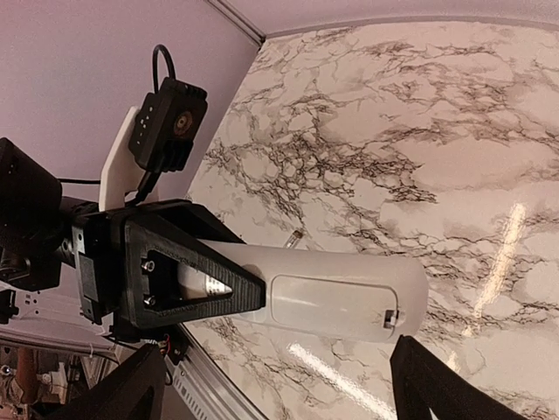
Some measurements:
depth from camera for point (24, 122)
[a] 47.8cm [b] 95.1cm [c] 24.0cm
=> [a] 47.8cm
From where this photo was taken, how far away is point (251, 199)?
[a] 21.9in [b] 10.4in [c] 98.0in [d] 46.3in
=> [a] 21.9in
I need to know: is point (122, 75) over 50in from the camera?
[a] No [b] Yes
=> [a] No
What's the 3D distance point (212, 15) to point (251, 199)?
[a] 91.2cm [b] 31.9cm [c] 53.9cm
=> [c] 53.9cm
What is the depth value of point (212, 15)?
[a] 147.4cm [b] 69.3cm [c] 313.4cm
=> [b] 69.3cm
